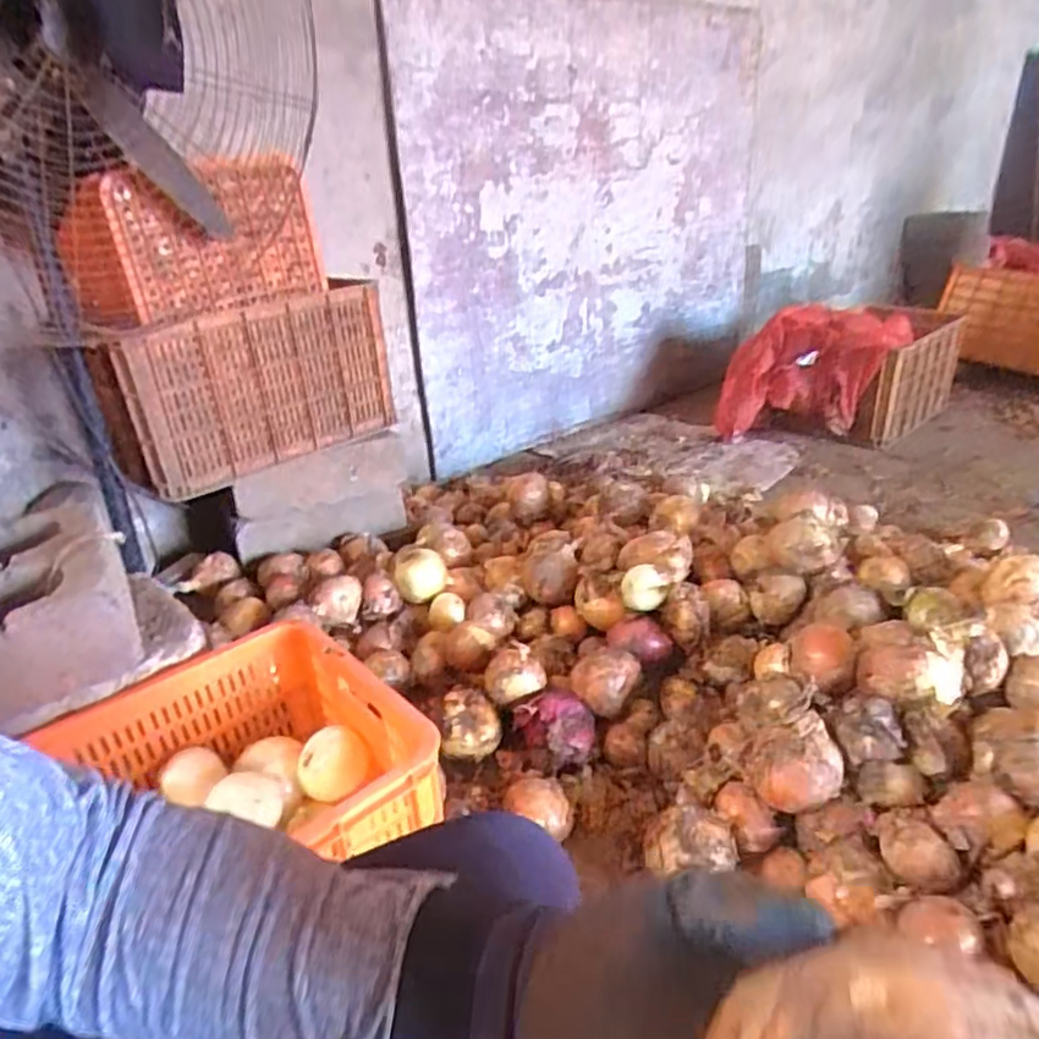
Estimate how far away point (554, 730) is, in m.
1.063
